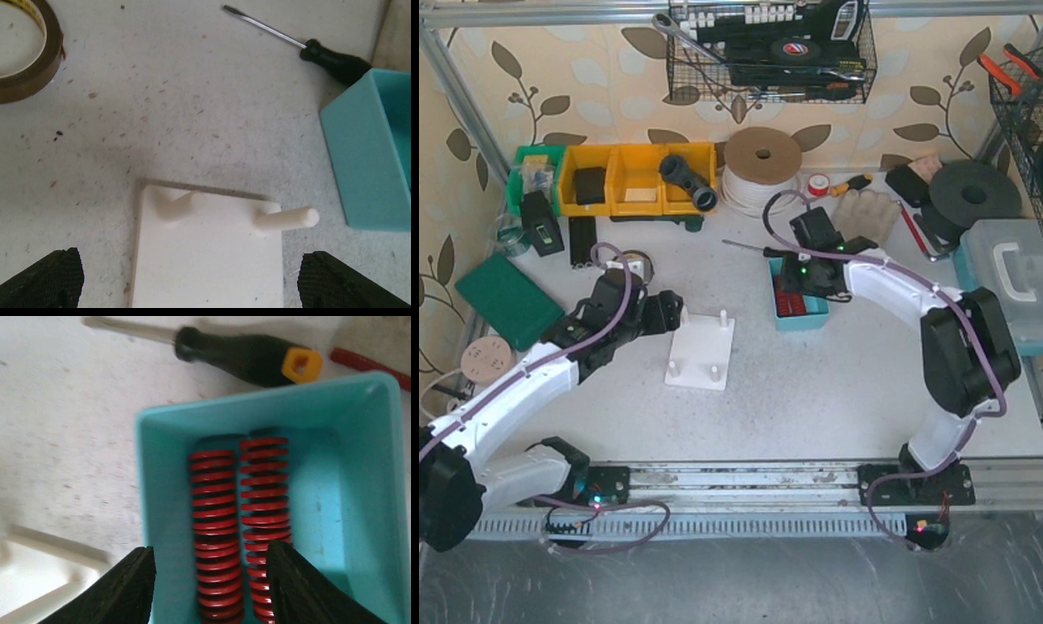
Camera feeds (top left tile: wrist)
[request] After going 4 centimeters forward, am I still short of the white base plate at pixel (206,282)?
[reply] yep
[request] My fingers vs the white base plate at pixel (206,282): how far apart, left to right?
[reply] 0.9 centimeters right
